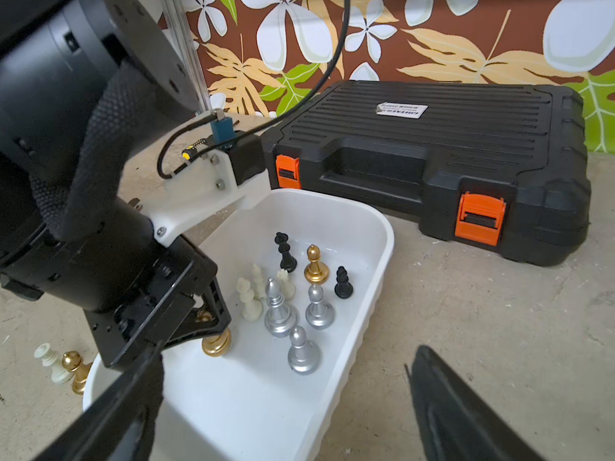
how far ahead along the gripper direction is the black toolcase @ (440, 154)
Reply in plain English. Along where the gripper points, the separation between its tips and the black toolcase @ (440, 154) is 24.4 centimetres.
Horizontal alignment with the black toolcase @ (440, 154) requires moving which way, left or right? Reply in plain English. Relative to the gripper, the black toolcase @ (440, 154) is on the right.
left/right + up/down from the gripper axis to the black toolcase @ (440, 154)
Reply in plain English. To line the gripper up with the black toolcase @ (440, 154) in its own frame, it should move 16.2 centimetres to the right and 2.7 centimetres down.
